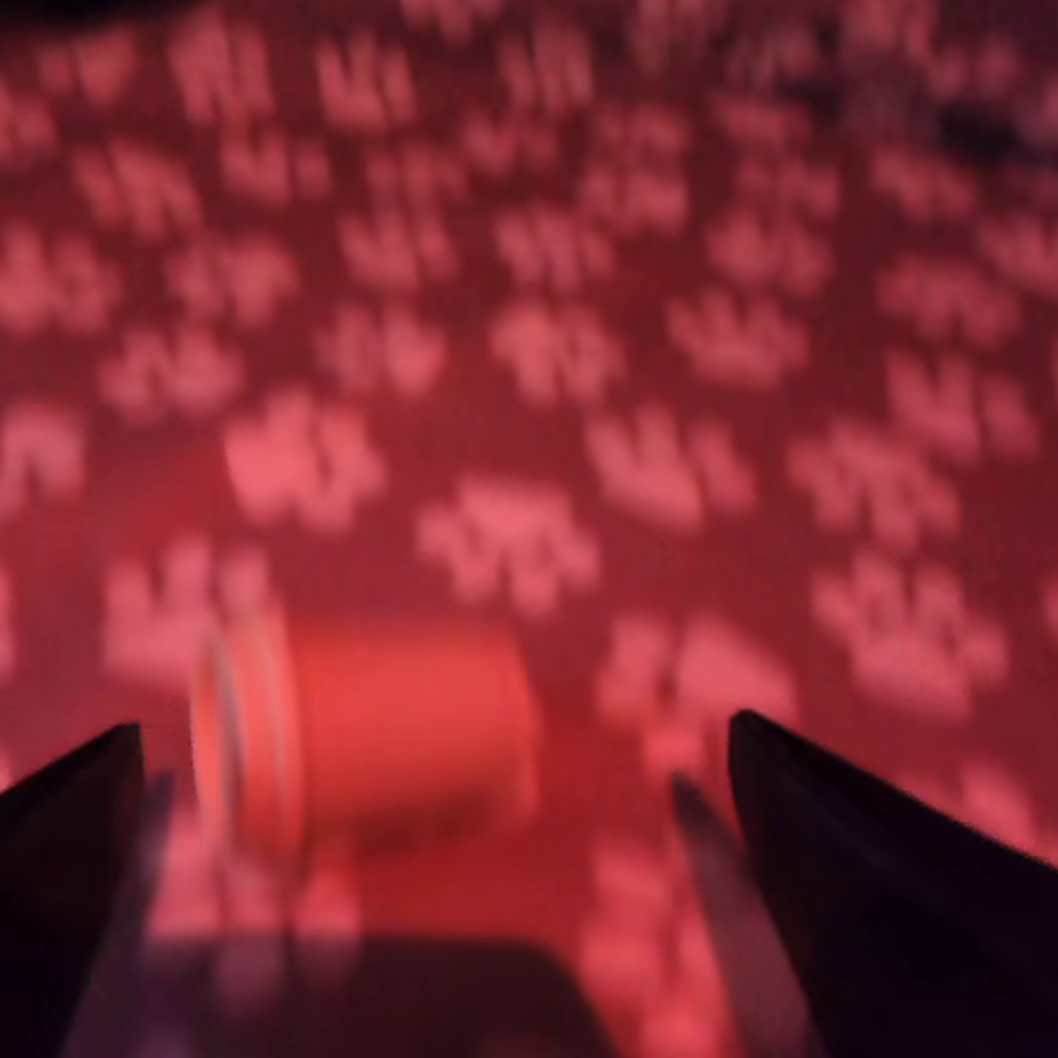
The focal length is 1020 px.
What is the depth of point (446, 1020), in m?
0.131
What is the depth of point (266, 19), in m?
0.316
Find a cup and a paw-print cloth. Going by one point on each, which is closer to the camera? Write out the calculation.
Cup: pixel (343, 739), depth: about 13.0 cm
Paw-print cloth: pixel (87, 343), depth: about 23.1 cm
Compare the depths: 13.0 < 23.1
Closer: cup
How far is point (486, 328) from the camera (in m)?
0.241
